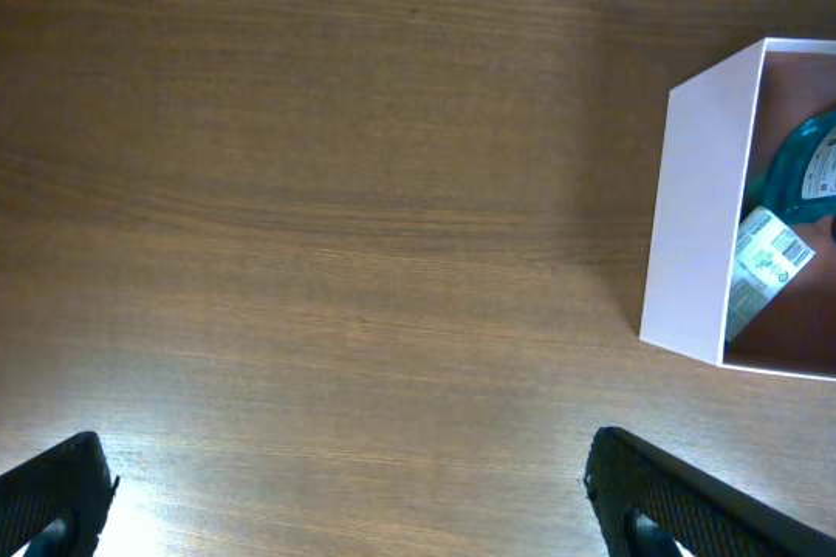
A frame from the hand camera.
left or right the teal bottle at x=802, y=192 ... right
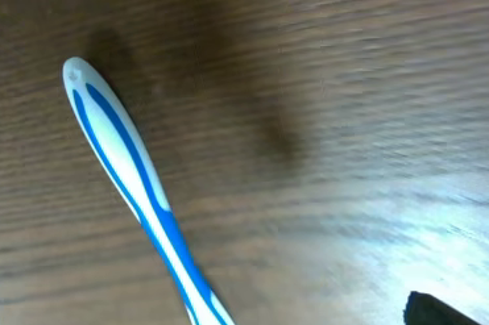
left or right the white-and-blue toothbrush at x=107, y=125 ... left
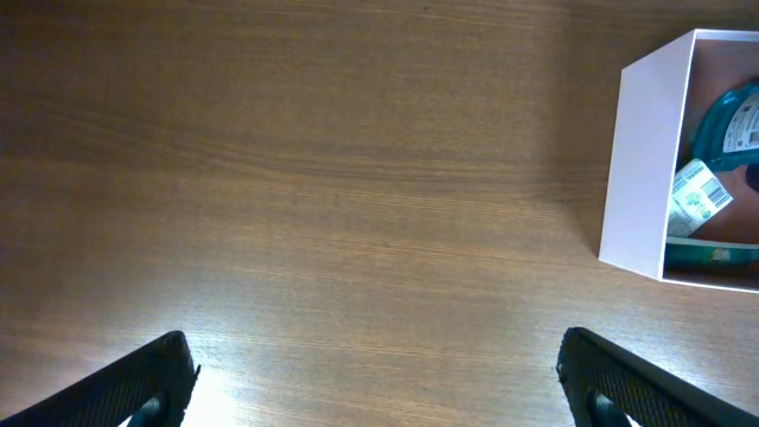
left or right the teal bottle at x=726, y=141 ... right
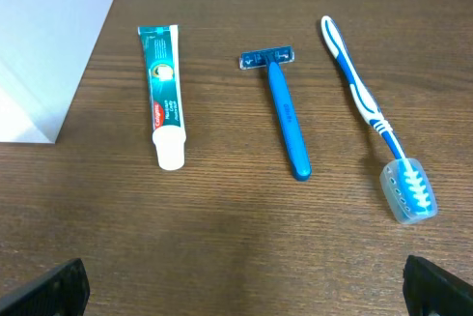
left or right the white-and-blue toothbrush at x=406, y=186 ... right
